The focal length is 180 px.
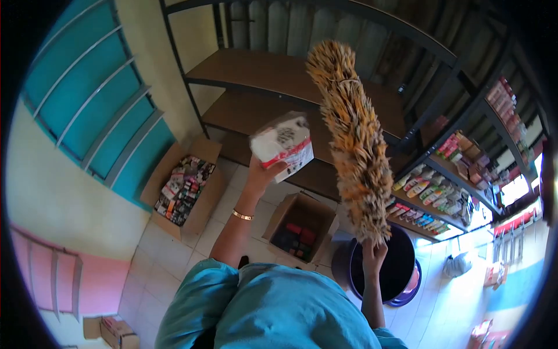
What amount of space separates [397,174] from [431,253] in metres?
1.241

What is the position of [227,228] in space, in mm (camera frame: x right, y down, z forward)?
(-112, 102, 361)

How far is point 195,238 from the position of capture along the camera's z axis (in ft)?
3.940

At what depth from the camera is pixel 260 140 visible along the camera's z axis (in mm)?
319

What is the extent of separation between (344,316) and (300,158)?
0.319 metres

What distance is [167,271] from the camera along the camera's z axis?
3.399 ft

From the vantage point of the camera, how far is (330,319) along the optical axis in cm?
18.9

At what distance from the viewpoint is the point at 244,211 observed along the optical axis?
1.211ft

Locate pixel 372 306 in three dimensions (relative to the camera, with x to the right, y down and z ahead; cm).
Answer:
(21.8, 29.6, 30.3)

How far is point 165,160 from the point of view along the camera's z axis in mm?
1206

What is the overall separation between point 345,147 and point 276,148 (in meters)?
0.128

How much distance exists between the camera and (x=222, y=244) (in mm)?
353

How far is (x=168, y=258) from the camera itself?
3.615 feet

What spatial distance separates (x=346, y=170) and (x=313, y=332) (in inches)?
10.33

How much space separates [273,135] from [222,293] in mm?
292

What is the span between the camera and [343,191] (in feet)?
1.097

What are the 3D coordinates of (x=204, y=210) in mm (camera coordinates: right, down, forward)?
(-547, 214, 1200)
